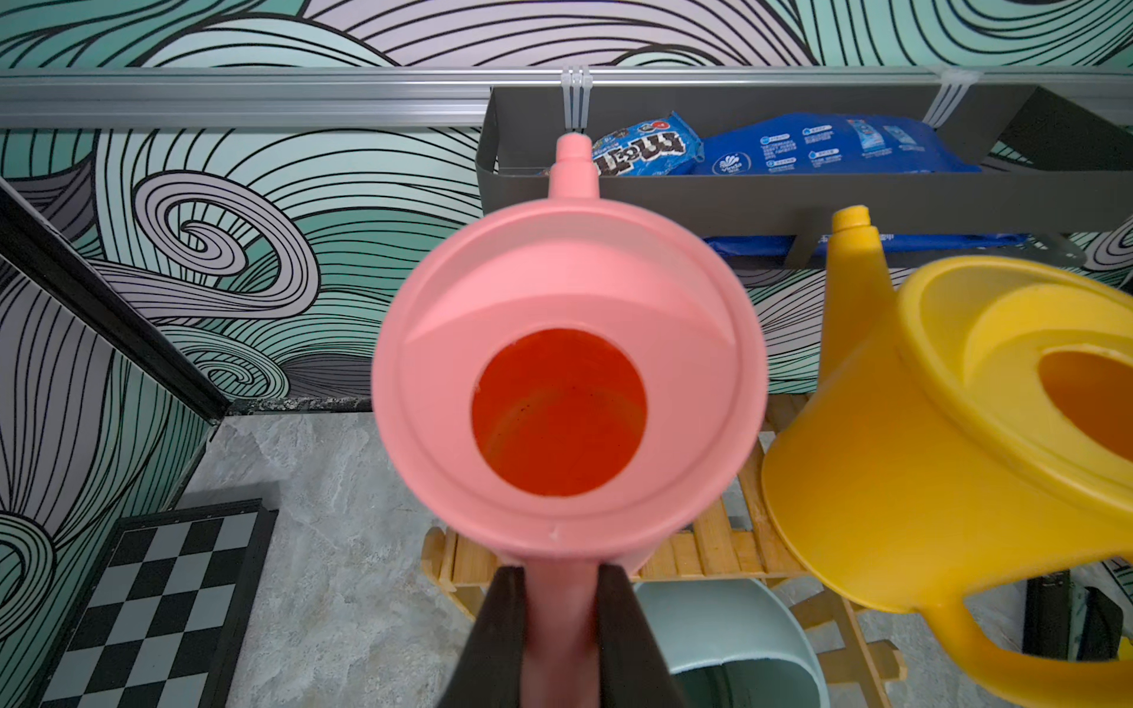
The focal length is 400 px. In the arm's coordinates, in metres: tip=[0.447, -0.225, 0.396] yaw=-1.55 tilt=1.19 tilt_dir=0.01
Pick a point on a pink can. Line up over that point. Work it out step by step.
Pink can: at (566, 294)
Where the gripper would land: (560, 585)
Error right in the image ≈ 0.001 m
Error up in the image ≈ 0.056 m
Image right, in the arm's axes = (cos(yaw), sin(yaw)) = (cos(-1.55), sin(-1.55)) = (0.021, -1.000)
Image up, in the arm's axes = (-sin(yaw), cos(yaw)) = (1.000, 0.021)
Move = error right * image right + error up * image up = 0.001 * (0.021, -1.000) + 0.056 * (1.000, 0.021) = (0.056, 0.000) m
New position = tip + move = (0.447, -0.225) + (0.056, 0.000) = (0.503, -0.225) m
Length of the move = sqrt(0.056^2 + 0.000^2) = 0.056 m
Lined up before moving (within 0.02 m)? 0.056 >= 0.02, so no
